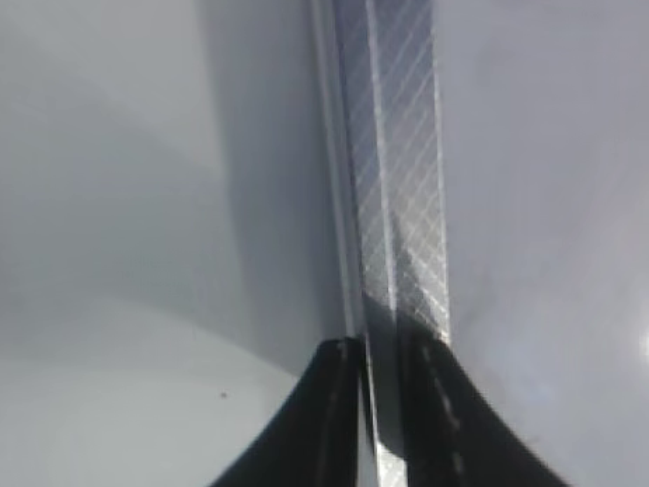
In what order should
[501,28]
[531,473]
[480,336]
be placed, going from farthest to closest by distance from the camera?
[480,336]
[501,28]
[531,473]

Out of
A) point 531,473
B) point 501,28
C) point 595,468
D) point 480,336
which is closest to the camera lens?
point 531,473

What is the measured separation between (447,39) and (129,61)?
0.05 meters

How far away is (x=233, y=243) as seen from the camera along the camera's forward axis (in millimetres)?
119

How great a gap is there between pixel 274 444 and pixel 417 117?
5.3 centimetres

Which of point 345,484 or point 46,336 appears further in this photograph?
point 46,336

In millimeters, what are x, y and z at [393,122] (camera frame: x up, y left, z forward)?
(19, -11, 106)

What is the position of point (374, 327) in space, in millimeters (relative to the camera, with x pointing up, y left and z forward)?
(-14, -8, 114)

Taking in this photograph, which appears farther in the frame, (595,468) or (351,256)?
(595,468)

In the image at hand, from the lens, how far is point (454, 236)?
116 millimetres

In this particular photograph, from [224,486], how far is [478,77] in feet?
0.23

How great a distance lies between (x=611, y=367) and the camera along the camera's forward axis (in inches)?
5.32

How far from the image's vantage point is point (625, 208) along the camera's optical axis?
122 mm

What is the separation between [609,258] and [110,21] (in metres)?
0.09

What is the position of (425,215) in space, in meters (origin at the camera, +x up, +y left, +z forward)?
(0.005, -0.017, 0.112)

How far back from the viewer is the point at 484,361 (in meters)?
0.13

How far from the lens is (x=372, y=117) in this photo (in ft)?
0.34

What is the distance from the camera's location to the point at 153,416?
0.13 m

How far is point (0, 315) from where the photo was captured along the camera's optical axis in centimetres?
11.5

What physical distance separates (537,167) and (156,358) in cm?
7.4

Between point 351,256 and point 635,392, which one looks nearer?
point 351,256

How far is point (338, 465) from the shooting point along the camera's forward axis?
0.09 m
